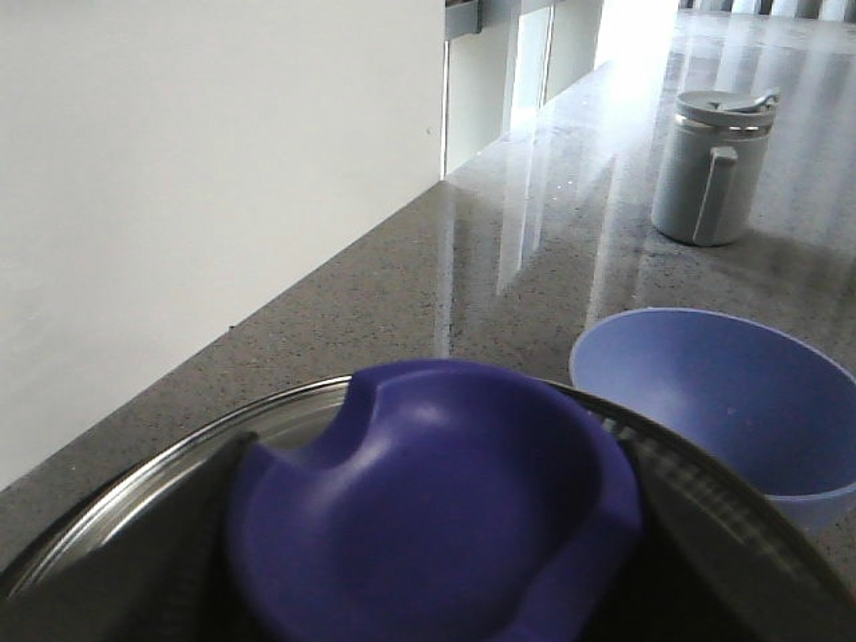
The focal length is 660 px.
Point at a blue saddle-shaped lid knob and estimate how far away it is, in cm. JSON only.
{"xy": [462, 507], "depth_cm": 9.8}
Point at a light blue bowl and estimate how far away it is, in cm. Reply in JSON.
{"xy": [753, 395], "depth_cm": 39.3}
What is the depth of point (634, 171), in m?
0.805
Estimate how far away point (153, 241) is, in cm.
39.4
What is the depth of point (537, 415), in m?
0.106
